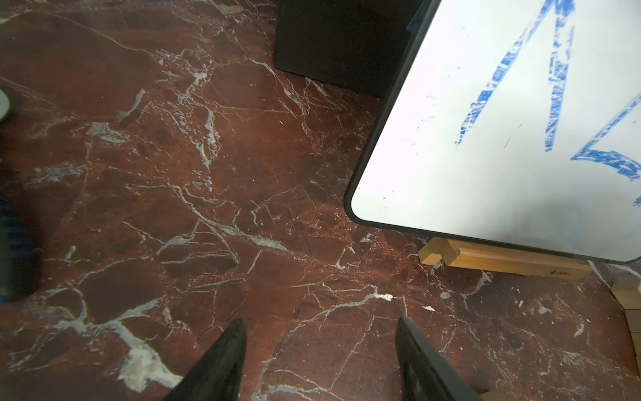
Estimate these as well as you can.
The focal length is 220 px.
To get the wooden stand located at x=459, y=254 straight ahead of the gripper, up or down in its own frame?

down

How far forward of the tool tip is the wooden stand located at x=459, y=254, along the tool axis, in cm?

9.5

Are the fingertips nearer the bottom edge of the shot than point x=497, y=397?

no

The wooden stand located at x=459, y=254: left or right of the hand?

right

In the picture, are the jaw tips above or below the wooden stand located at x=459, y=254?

below

